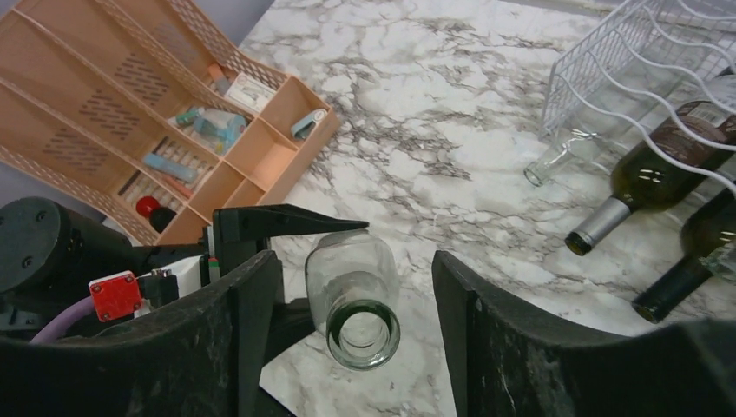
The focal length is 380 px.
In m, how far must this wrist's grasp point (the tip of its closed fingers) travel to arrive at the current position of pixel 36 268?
0.177

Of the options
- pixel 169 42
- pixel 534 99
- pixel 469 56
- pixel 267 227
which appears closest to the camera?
pixel 267 227

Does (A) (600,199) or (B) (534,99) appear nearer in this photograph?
(A) (600,199)

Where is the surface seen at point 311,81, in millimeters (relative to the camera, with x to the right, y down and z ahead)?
(-105, -231, 670)

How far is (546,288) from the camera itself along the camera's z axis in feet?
1.450

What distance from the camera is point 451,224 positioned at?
50.2 centimetres

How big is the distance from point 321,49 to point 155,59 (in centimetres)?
28.2

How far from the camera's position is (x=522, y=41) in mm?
586

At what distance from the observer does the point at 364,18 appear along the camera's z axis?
2.287ft

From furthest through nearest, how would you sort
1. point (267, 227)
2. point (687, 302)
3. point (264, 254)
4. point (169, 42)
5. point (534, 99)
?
point (169, 42), point (534, 99), point (687, 302), point (267, 227), point (264, 254)

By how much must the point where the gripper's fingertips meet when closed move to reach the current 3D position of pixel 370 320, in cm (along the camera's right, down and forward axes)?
(0.5, 2.6, 0.7)

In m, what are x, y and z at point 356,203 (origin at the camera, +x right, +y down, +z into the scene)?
(-0.020, -0.010, 0.551)

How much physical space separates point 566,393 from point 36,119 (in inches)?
28.92

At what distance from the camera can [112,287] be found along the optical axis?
0.175 m

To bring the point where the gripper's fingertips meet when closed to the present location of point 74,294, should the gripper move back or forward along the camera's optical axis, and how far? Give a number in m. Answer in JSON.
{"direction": "forward", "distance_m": 0.070}

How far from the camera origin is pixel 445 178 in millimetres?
530

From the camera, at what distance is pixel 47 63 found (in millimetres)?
526

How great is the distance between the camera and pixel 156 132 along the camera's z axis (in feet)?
2.276

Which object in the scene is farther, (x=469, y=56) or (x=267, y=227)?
(x=469, y=56)

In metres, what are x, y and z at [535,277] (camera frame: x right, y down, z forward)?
(0.198, 0.080, 0.450)

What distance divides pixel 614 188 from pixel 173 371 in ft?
1.552

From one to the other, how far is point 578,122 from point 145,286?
20.83 inches

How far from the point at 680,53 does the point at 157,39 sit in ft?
2.595

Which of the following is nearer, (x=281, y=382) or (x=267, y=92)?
(x=281, y=382)

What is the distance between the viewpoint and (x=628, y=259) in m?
0.431

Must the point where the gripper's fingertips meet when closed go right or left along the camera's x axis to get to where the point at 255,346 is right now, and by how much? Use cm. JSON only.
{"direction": "left", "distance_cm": 3.1}

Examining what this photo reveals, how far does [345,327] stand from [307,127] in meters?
0.494
